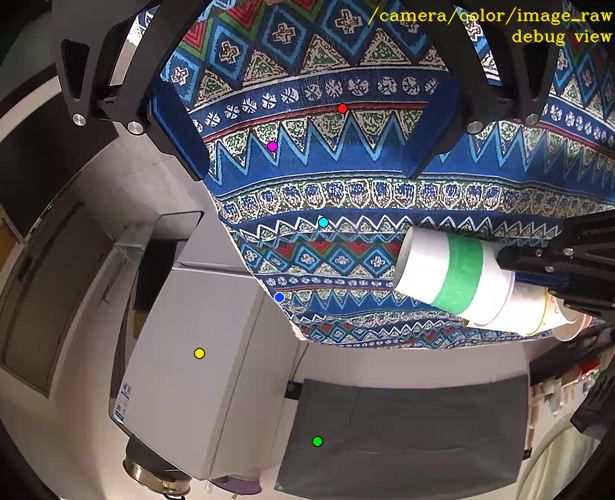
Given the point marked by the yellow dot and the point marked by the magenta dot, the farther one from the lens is the point marked by the yellow dot.
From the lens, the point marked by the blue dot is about 13.0in away.
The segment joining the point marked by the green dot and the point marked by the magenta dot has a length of 42.7in.
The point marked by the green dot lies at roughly 29.4in from the camera.
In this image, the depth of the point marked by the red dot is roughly 5.0in.
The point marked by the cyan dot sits 8.0in from the camera.
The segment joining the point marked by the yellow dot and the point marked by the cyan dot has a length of 25.4in.
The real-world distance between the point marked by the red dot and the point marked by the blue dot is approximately 10.4in.
